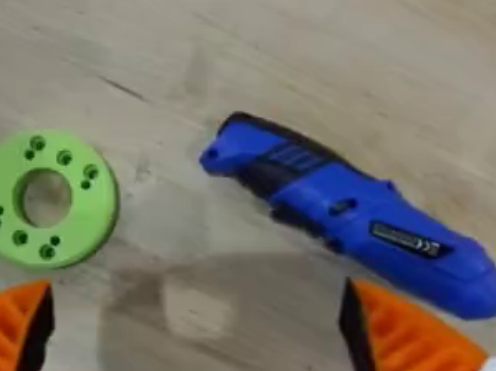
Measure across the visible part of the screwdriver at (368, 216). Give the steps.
Real span ≈ 4.5 cm
Edges: (347, 256), (389, 180)
Apparent span = √((389 - 347)² + (256 - 180)²) = 87 px
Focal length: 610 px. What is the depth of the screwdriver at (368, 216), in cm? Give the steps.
Distance = focal length × real span / apparent span = 610 × 4.5 / 87 = 31.6 cm
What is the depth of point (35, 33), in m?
0.379
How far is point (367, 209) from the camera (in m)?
0.304
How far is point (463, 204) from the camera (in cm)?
36.6
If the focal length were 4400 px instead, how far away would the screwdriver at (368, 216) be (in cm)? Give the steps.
Distance = focal length × real span / apparent span = 4400 × 4.5 / 87 = 227.6 cm
